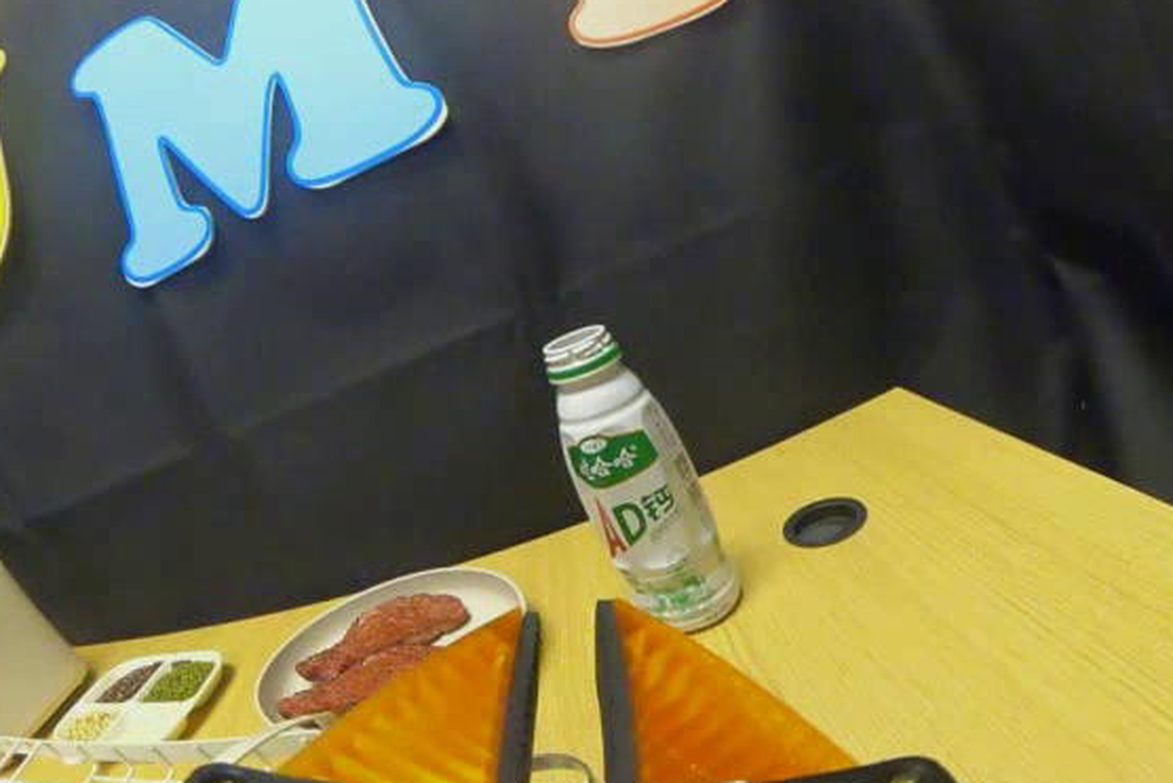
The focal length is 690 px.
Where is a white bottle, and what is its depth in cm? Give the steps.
Location: (648, 486)
Edges: (584, 504), (689, 456)
Span in pixels = sqrt((689 - 584)^2 + (504 - 456)^2) = 115 px
Physical span ≈ 5.8 cm
Depth = focal length * physical span / span in pixels = 690 * 5.8 / 115 = 34.8 cm
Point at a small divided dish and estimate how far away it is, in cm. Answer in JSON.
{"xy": [142, 691], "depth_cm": 42.1}
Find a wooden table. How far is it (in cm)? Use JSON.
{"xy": [1095, 689], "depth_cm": 17.7}
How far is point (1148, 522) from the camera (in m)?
0.248
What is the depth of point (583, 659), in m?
0.348
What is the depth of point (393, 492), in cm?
59.8
